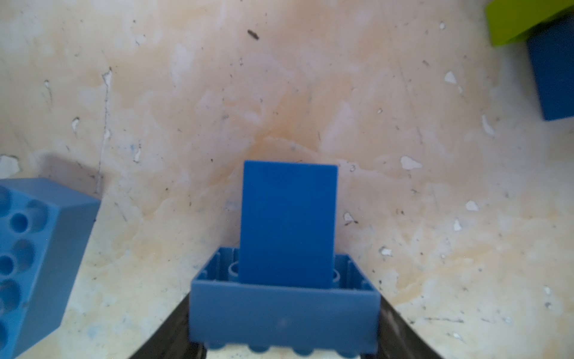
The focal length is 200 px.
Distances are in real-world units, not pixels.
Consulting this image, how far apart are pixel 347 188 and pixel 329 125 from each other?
30 mm

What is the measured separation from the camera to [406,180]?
9.8 centimetres

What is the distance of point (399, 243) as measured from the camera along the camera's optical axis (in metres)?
0.098

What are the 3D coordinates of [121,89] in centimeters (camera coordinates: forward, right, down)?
(10.0, -7.9, -3.9)

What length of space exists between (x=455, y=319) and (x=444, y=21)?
135 mm

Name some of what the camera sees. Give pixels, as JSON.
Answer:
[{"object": "darker blue brick", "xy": [289, 218]}, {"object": "blue lego brick", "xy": [284, 307]}, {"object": "light blue oblong brick", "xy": [40, 264]}]

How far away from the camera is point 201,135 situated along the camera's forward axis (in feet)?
0.325

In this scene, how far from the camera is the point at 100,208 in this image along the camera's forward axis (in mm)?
99

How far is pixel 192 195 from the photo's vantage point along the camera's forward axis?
9.9cm

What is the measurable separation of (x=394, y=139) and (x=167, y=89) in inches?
4.48

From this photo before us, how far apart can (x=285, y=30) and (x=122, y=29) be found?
0.266 feet

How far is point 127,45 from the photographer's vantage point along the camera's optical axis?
9.9 cm

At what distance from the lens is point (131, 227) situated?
0.326 feet

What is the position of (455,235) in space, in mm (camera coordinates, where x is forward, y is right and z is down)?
(98, 85, 29)

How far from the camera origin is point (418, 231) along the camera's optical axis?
9.8cm
